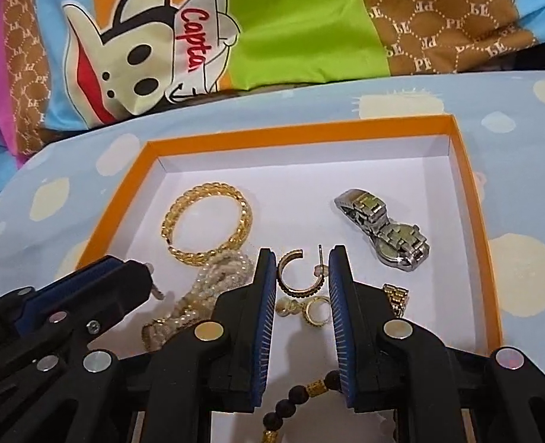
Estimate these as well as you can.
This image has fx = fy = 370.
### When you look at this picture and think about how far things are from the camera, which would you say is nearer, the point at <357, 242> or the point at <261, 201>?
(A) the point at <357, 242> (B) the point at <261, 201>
A

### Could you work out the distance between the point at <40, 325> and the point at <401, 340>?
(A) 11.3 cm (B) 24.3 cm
A

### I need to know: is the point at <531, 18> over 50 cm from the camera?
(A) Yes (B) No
B

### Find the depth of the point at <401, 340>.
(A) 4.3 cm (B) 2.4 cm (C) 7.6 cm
C

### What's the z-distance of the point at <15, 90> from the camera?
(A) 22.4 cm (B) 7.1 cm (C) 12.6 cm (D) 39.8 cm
D

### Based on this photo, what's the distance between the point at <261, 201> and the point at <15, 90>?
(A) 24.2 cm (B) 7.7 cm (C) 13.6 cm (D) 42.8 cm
D

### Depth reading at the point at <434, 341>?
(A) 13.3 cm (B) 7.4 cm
B

